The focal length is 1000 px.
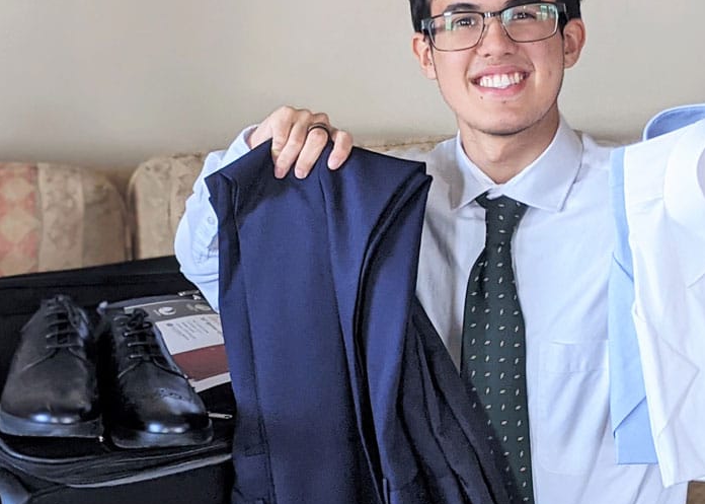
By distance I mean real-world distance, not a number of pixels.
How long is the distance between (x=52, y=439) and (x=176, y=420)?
0.13 meters

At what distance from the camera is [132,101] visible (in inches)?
78.4

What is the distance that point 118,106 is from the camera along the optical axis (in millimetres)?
1987

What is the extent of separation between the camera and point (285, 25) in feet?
6.67

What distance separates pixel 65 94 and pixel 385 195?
107 cm

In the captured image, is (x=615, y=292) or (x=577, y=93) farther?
(x=577, y=93)

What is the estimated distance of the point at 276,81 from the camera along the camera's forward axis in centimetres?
205

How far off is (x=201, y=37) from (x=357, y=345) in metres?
1.08

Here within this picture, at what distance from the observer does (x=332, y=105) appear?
2099 mm

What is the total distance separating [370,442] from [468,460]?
11 centimetres

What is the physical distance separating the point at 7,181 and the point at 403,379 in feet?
3.19

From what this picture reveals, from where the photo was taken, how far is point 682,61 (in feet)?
7.28

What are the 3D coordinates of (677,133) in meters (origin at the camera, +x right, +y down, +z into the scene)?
(0.36, -0.13, 1.10)

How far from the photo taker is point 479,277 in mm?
1232

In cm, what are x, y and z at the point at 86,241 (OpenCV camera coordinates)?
(-47, -2, 179)

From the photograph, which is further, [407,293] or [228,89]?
[228,89]

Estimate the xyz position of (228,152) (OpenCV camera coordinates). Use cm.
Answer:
(-14, -11, 116)

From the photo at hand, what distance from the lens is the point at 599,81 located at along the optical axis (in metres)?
2.20

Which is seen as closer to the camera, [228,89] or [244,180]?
[244,180]

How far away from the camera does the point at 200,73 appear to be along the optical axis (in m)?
2.01

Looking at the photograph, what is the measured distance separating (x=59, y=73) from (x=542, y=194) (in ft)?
3.59
